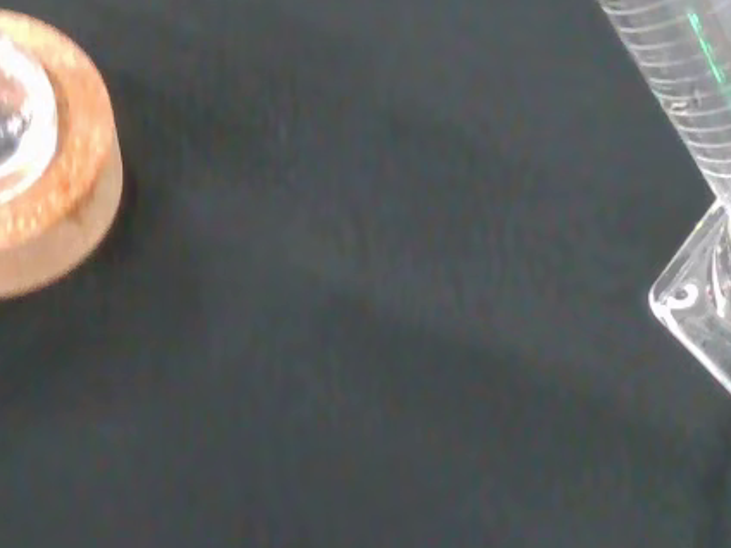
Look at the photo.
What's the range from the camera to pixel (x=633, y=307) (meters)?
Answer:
0.330 m.
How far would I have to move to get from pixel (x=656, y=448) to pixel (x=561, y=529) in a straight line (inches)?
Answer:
1.5 in.
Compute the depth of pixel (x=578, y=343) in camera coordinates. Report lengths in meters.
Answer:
0.322 m.
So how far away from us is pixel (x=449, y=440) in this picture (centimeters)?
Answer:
30.3 cm.
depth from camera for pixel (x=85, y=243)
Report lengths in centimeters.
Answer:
30.6 cm.
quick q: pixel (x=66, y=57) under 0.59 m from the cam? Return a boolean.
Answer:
True
